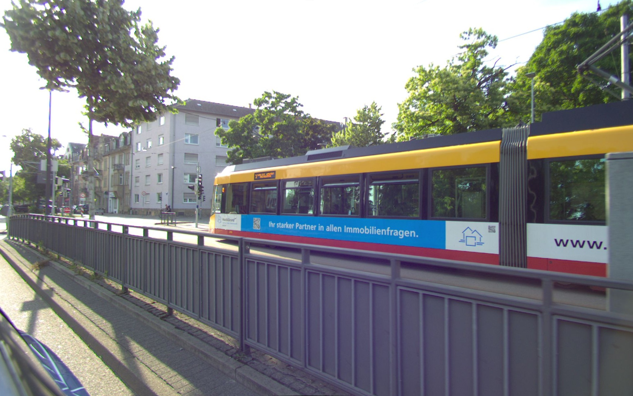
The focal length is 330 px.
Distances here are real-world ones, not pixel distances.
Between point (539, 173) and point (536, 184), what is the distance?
23cm

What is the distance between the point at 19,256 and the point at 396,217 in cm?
1000

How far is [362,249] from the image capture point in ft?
30.1

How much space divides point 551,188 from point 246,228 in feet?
31.9

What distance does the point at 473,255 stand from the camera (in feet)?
23.7

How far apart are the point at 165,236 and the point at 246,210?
6.70 m

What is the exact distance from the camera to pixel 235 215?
1336 centimetres

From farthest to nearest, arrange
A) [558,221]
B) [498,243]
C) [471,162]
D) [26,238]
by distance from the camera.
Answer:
[26,238] > [471,162] > [498,243] > [558,221]

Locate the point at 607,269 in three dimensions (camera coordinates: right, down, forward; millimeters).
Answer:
(5185, 1233, 5763)

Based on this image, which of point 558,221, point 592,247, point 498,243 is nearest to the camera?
point 592,247

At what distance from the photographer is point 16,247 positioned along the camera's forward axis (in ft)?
34.6

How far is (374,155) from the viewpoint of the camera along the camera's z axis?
916cm

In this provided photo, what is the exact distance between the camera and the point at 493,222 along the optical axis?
699 cm

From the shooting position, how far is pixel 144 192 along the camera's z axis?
5339cm

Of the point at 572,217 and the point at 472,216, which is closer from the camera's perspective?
the point at 572,217

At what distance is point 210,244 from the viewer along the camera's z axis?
1376 centimetres

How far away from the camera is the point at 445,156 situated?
25.5 feet

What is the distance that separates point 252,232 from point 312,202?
2563 mm

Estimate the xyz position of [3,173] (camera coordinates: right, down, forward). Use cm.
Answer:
(-1484, -112, 1582)

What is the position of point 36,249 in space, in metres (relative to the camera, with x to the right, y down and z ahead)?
(-7.73, 1.45, 9.23)

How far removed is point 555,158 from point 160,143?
53.0 metres

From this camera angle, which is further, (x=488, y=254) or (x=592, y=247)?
(x=488, y=254)

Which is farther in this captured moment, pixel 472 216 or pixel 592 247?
pixel 472 216
